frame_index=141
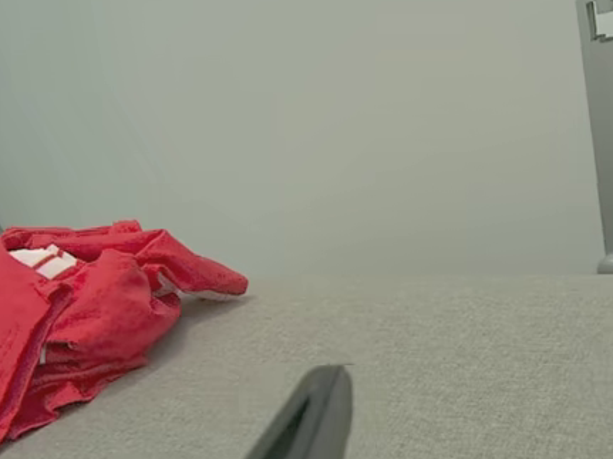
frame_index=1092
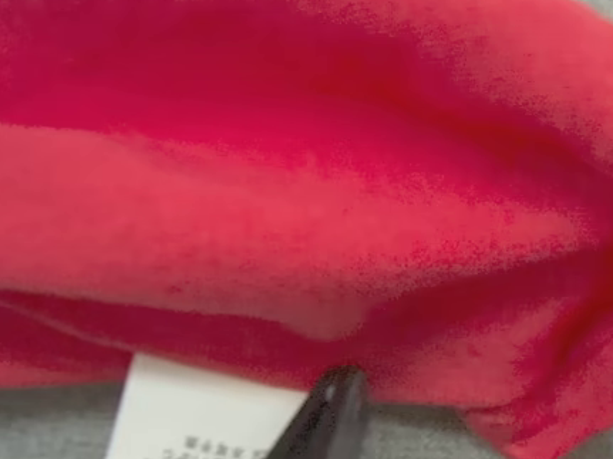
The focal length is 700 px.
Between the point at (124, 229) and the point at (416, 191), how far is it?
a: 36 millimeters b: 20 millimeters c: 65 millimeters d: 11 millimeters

a

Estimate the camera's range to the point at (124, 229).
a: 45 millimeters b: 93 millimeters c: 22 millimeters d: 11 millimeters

b

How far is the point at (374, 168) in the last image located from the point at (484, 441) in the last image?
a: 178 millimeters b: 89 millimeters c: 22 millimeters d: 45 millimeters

d

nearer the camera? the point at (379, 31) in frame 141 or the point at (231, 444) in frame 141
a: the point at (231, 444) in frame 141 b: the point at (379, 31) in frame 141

a

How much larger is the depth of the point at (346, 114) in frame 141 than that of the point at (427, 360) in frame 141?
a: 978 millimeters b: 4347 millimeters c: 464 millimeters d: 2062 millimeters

c

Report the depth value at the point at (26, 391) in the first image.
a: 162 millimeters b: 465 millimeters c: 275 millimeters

b

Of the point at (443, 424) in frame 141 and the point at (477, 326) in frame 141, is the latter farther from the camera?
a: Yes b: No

a

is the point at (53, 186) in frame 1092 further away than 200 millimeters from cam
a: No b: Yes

a

